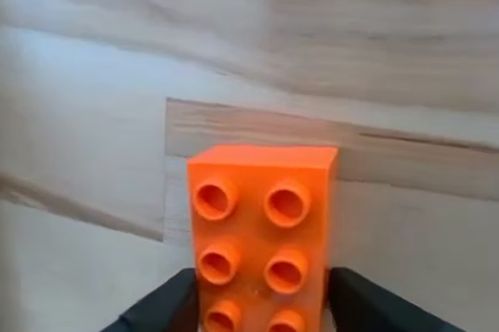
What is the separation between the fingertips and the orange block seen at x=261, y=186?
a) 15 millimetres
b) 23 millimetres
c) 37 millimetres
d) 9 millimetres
c
